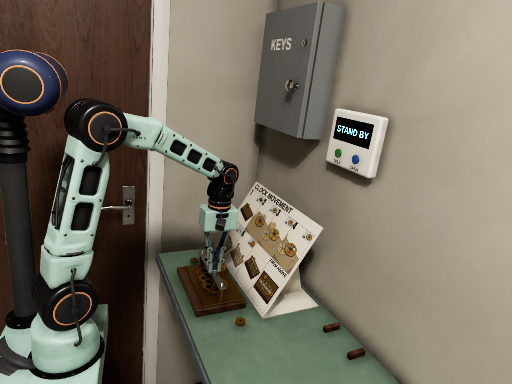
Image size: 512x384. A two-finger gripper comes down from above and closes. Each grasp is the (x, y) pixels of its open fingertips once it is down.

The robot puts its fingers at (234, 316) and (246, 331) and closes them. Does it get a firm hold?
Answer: Yes

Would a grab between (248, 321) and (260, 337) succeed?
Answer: No

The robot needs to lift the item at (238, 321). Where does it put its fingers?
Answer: [[230, 322], [249, 325]]

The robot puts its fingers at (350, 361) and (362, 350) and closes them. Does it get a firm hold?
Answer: No

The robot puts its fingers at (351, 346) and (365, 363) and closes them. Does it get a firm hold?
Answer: Yes

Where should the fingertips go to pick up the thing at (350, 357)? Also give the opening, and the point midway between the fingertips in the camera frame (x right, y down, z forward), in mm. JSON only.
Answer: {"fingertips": [[350, 347], [362, 364]], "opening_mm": 56, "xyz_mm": [251, 409, 866]}

